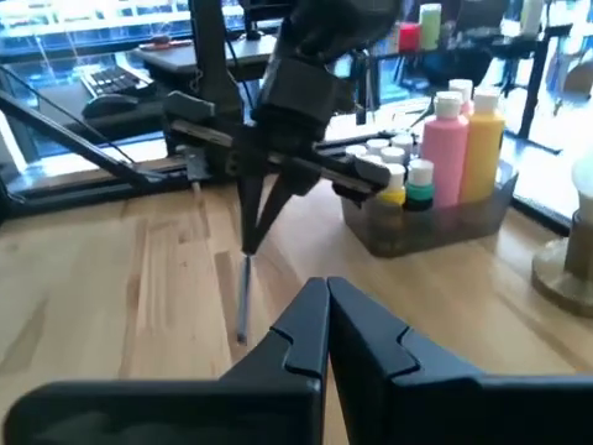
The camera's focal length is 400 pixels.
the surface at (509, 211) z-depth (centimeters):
54
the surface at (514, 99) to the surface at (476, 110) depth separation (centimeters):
302
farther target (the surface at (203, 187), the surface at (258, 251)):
surface at (203, 187)
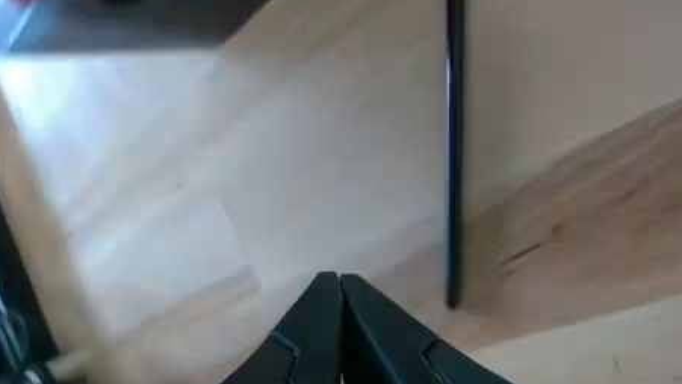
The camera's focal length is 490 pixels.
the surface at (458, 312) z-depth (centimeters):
16
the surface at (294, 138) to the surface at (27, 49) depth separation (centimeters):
5
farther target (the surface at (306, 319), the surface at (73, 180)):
surface at (73, 180)
